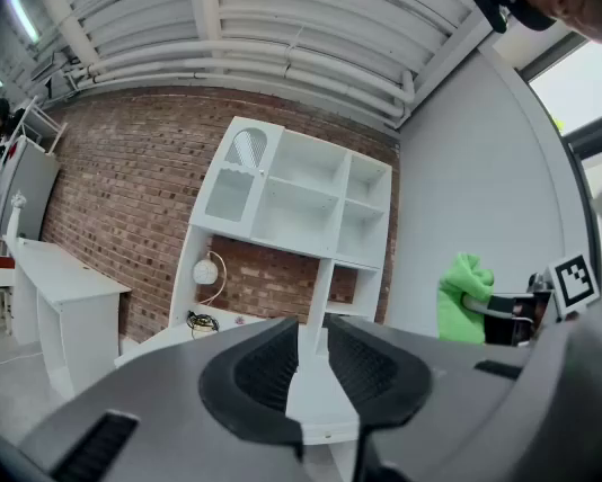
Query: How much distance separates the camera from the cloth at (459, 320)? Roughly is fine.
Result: Roughly 180 mm.
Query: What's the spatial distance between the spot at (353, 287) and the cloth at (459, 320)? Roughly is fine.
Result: Looks like 1001 mm.
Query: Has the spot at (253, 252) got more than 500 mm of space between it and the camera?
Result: Yes
